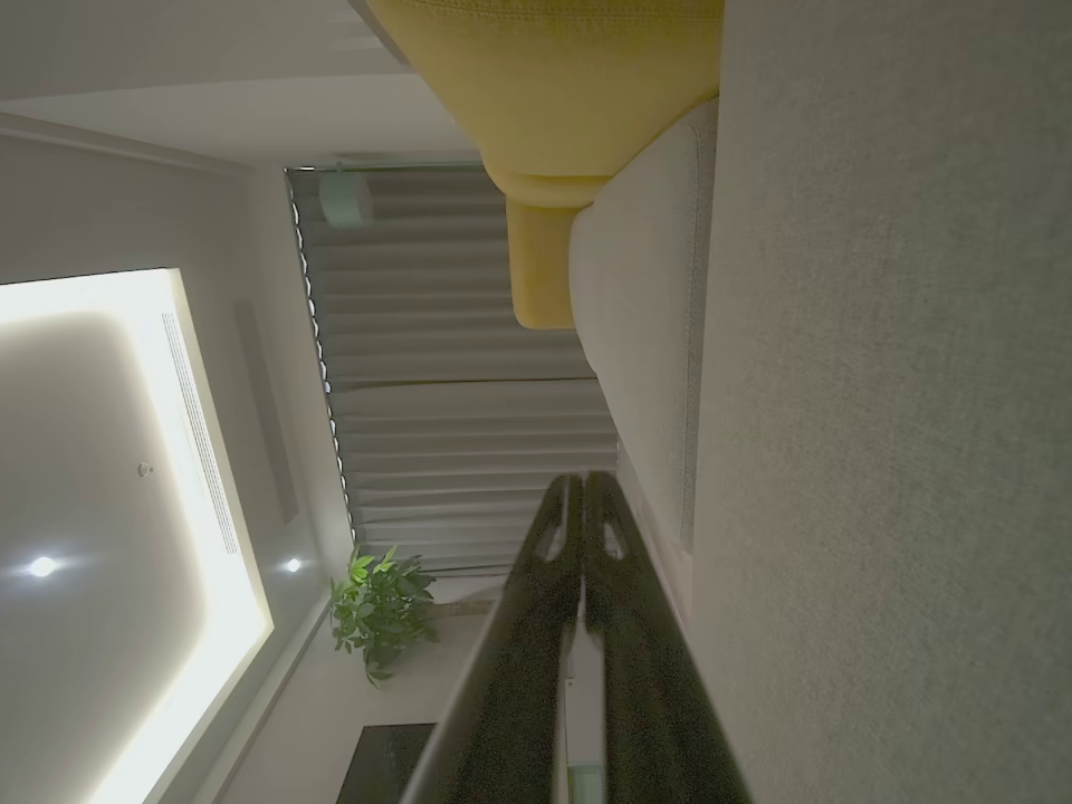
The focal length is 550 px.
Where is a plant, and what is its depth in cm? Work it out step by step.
Pixel: (379, 610)
Endpoints: (381, 557), (386, 679)
Size in the image = √((386 - 381)² + (679 - 557)²) = 122 px
True size ≈ 76.2 cm
Depth = focal length × true size / size in the image = 550 × 76.2 / 122 = 343.5 cm
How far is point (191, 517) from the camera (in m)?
2.76
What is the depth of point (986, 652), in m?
0.15
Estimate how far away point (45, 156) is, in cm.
203.1
